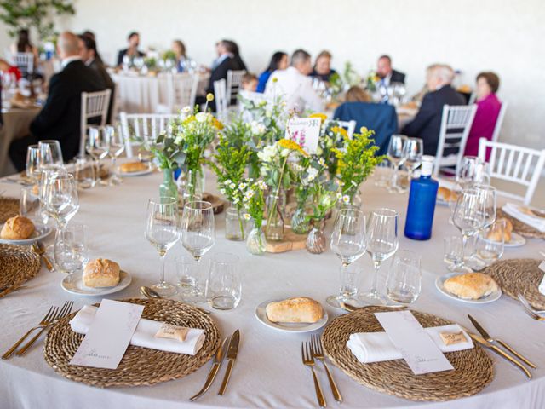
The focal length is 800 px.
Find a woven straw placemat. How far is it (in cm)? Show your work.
Position in the image: (135, 356)
Edge pixels: (47, 361), (219, 337)
Size in the image = sqrt((219 - 47)^2 + (361 - 337)^2) = 174 px
True size ≈ 34.8 cm
Distance from the camera = focal length * true size / size in the image = 800 * 34.8 / 174 = 160.0 cm
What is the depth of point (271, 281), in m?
1.962
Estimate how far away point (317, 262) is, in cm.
209.8
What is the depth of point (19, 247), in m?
2.025
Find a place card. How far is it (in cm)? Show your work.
Position in the image: (413, 342)
Edge pixels: (385, 313), (440, 371)
Size in the image = sqrt((440 - 385)^2 + (371 - 313)^2) = 80 px
True size ≈ 17.0 cm
Distance from the camera = focal length * true size / size in the image = 800 * 17.0 / 80 = 170.0 cm
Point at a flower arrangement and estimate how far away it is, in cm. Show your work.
Position in the image: (356, 162)
Edge pixels: (345, 203), (367, 129)
Size in the image = sqrt((367 - 345)^2 + (203 - 129)^2) = 77 px
True size ≈ 21.4 cm
Distance from the camera = focal length * true size / size in the image = 800 * 21.4 / 77 = 222.3 cm
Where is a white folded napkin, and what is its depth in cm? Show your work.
Position in the image: (145, 334)
Edge pixels: (71, 319), (201, 346)
Size in the image = sqrt((201 - 71)^2 + (346 - 319)^2) = 133 px
True size ≈ 27.4 cm
Distance from the camera = focal length * true size / size in the image = 800 * 27.4 / 133 = 164.8 cm
